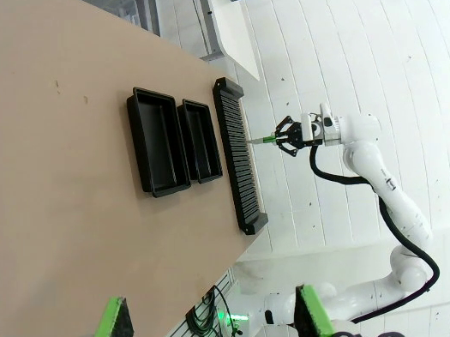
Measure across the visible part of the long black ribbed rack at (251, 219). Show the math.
Physical size ≈ 47.1 cm
Edges: (225, 78), (254, 233)
Apparent size = √((254 − 225)² + (233 − 78)²) = 158 px
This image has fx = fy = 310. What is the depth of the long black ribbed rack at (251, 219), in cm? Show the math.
Depth = focal length × physical size ÷ apparent size = 310 × 47.1 ÷ 158 = 92.4 cm
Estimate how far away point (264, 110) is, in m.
2.025
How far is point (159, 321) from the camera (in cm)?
49.8
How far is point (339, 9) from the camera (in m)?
1.660
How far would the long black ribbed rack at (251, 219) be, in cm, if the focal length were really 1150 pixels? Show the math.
Depth = focal length × physical size ÷ apparent size = 1150 × 47.1 ÷ 158 = 342.8 cm
